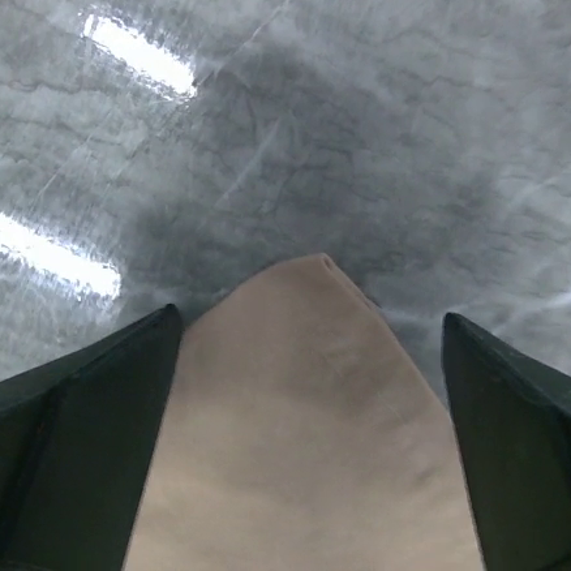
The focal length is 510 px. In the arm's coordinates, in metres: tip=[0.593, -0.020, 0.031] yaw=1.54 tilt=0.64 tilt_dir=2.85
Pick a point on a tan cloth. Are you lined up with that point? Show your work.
Tan cloth: pixel (307, 456)
Spot straight below the gripper: (304, 309)
Error right in the picture ≈ 0.001 m
Error up in the picture ≈ -0.055 m
Picture right, in the arm's axes = (cos(yaw), sin(yaw)) = (cos(1.54), sin(1.54)) = (0.031, 1.000)
Picture up, in the arm's axes = (-sin(yaw), cos(yaw)) = (-1.000, 0.031)
Move = error right × picture right + error up × picture up = 0.001 × (0.031, 1.000) + (-0.055) × (-1.000, 0.031) = (0.055, -0.001) m
Target = tip + move = (0.593, -0.020) + (0.055, -0.001) = (0.648, -0.021) m
Distance to move = √(0.055² + (-0.001)²) = 0.055 m
Lined up (within 0.02 m)? 0.055 ≥ 0.02, so no
